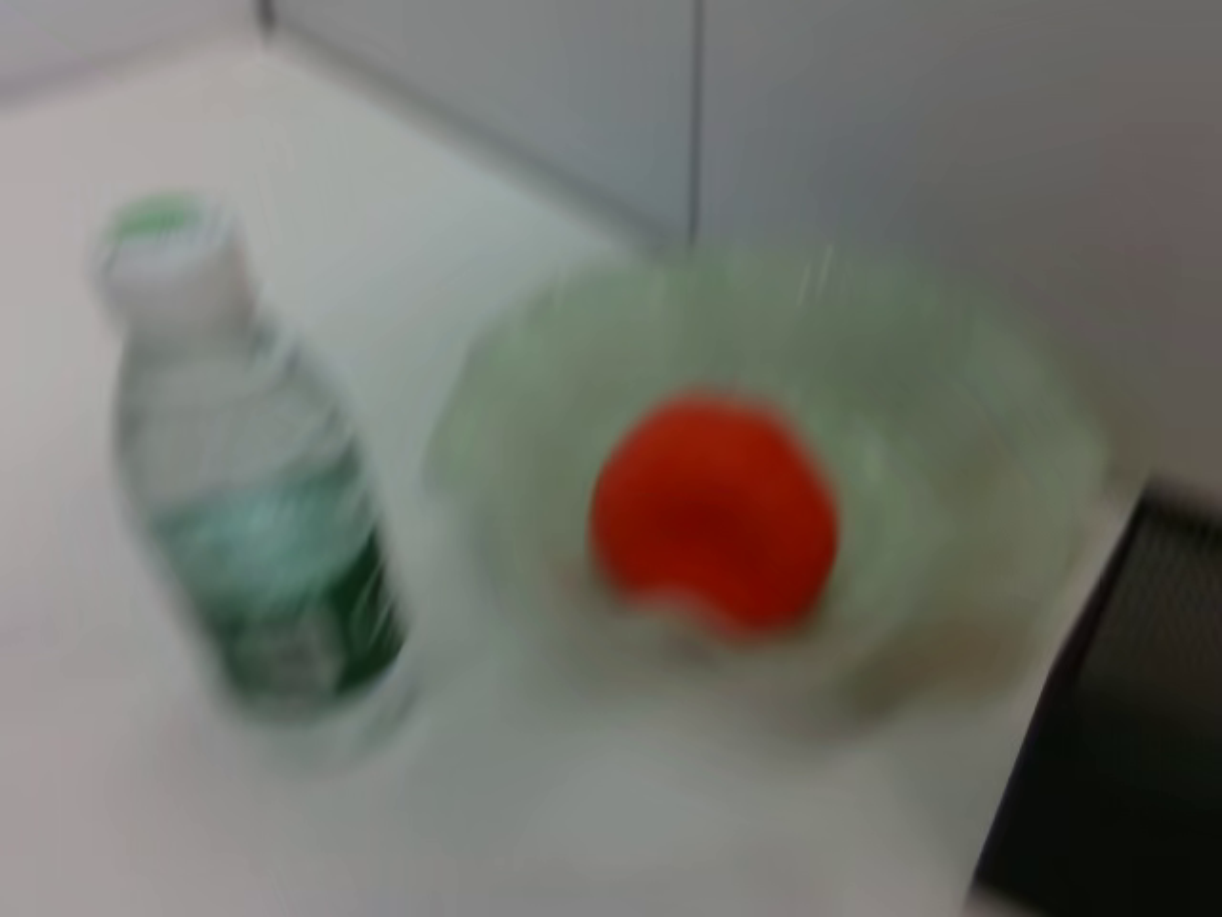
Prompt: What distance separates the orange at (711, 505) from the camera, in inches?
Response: 13.8 inches

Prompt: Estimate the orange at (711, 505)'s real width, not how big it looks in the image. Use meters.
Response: 0.079 meters

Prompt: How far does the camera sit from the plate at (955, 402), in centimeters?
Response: 42.1 centimeters

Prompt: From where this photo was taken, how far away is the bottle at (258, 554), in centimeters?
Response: 28.7 centimeters

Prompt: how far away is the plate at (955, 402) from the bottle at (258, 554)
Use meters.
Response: 0.254 meters

